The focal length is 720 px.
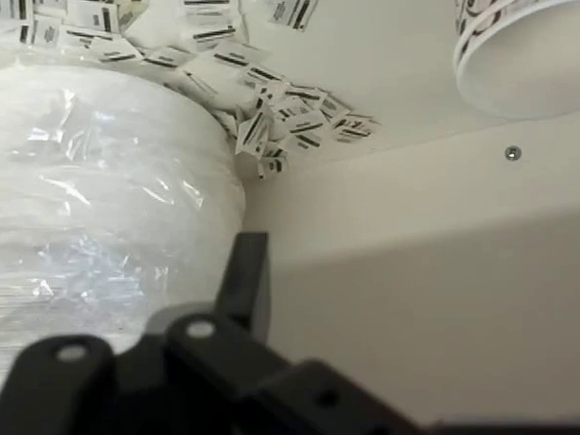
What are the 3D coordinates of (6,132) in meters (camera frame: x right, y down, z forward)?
(-0.178, -0.054, 0.457)

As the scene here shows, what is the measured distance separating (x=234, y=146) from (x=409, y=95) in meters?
0.145

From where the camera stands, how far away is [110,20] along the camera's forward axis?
0.442 m

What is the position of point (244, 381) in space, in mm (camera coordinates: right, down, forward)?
(-6, 22, 99)

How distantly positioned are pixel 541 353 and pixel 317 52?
0.849 feet

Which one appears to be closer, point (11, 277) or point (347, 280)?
point (11, 277)

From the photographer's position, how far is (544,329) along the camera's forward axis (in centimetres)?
49.9

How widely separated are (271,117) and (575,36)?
27.0cm

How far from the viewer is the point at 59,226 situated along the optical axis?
423 millimetres

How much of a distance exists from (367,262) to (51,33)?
0.283m

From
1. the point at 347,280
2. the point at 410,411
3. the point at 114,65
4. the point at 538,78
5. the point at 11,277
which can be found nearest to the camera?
the point at 538,78

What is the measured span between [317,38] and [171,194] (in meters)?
0.139

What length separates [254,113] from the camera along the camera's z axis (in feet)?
1.746

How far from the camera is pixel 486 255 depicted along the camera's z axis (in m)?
0.532

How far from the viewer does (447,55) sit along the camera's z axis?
1.575 feet

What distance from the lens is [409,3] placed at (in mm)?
436

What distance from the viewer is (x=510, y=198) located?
540 mm

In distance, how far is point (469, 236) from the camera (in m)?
0.541

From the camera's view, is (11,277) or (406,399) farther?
(406,399)

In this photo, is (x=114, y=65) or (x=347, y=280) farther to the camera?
(x=347, y=280)

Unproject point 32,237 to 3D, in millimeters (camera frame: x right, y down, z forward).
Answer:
(-147, 11, 418)

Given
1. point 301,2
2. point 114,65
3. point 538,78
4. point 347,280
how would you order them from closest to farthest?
point 538,78 → point 301,2 → point 114,65 → point 347,280

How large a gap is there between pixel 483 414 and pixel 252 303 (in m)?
0.410
